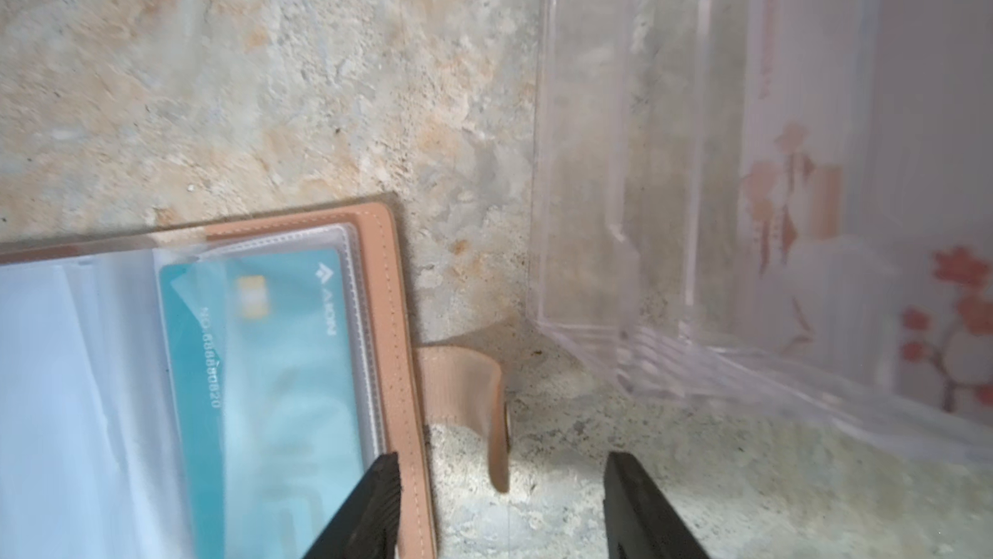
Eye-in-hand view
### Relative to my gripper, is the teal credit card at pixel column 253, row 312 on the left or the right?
Left

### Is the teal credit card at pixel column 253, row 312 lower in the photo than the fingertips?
No

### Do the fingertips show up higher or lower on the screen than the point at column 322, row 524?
Higher

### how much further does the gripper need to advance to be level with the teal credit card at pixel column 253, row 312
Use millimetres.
43mm

